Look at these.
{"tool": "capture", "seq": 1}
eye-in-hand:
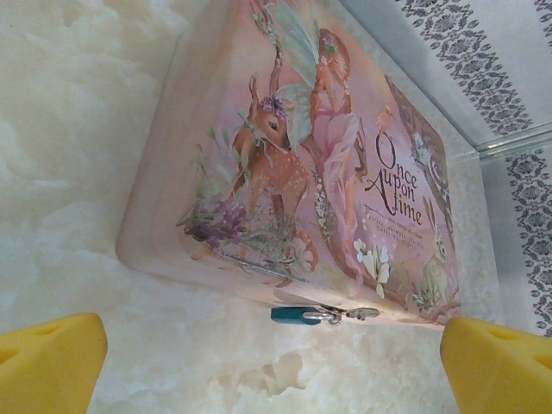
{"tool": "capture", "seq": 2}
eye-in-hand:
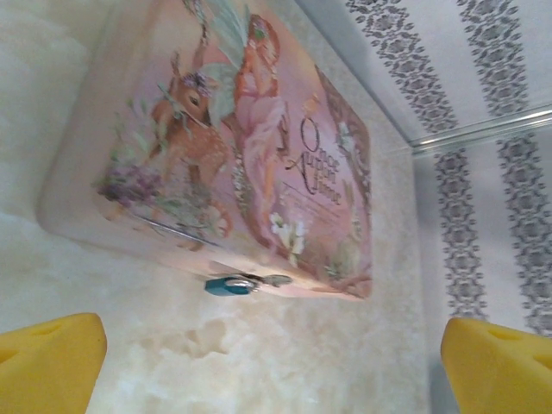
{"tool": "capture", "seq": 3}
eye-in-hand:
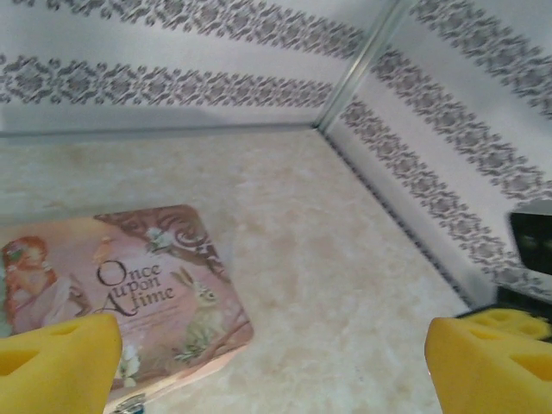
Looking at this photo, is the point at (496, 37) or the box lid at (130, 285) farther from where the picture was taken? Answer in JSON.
{"result": "point at (496, 37)"}
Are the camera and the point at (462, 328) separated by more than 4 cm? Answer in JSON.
{"result": true}
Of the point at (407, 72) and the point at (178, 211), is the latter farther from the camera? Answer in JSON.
{"result": false}
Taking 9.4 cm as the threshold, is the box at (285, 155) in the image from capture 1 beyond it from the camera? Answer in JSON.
{"result": true}
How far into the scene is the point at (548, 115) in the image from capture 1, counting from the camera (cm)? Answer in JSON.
{"result_cm": 68.3}
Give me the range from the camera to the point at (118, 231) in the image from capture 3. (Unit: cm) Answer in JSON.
{"result_cm": 34.7}
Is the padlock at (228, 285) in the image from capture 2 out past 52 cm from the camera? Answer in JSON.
{"result": false}
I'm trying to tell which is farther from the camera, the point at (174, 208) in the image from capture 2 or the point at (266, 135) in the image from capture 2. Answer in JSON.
{"result": "point at (266, 135) in the image from capture 2"}
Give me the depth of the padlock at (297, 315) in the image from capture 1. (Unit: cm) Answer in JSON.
{"result_cm": 21.5}
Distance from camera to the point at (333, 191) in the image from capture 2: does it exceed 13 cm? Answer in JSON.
{"result": true}
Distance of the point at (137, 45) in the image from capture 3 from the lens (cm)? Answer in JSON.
{"result_cm": 49.6}
